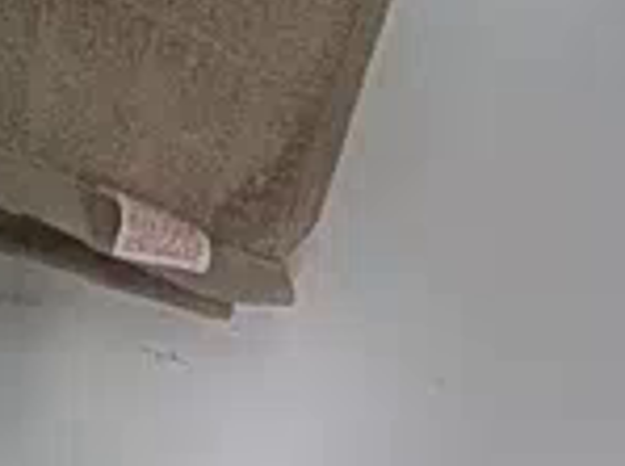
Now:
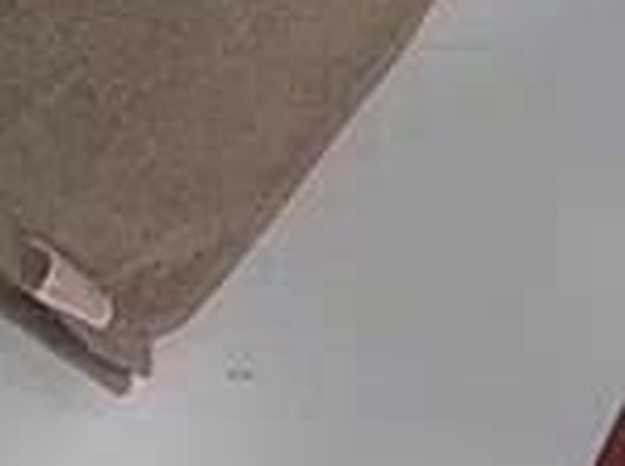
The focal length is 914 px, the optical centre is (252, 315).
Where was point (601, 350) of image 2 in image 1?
out of view
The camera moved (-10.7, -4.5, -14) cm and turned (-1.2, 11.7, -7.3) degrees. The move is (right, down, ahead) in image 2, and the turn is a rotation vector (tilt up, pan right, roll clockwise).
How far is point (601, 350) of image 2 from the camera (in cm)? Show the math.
Match in image 1: out of view, so can't triangulate
Depth by eye ≈ 55.4 cm
